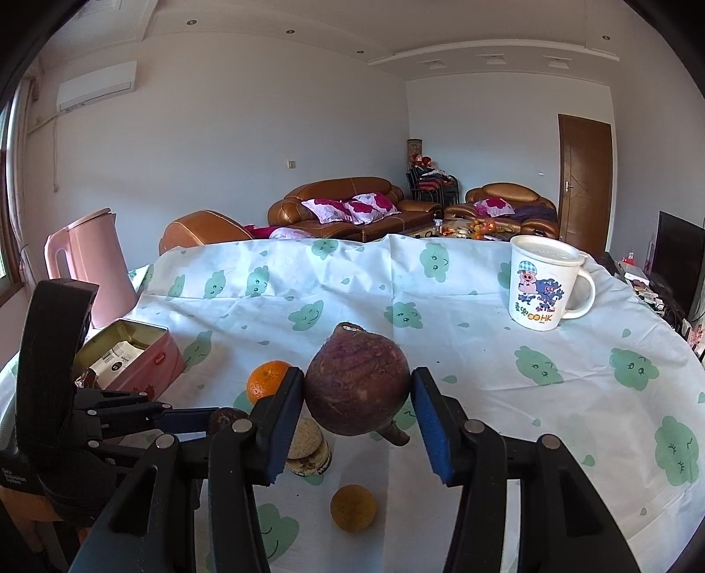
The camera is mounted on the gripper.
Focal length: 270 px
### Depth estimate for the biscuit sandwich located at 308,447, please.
The biscuit sandwich located at 308,447 sits about 14.4 cm away.

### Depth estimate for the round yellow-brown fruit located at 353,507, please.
The round yellow-brown fruit located at 353,507 sits about 11.5 cm away.

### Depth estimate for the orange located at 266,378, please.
The orange located at 266,378 sits about 19.3 cm away.

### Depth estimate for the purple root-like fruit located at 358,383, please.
The purple root-like fruit located at 358,383 sits about 9.9 cm away.

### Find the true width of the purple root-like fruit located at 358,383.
Best guess: 4.4 cm.

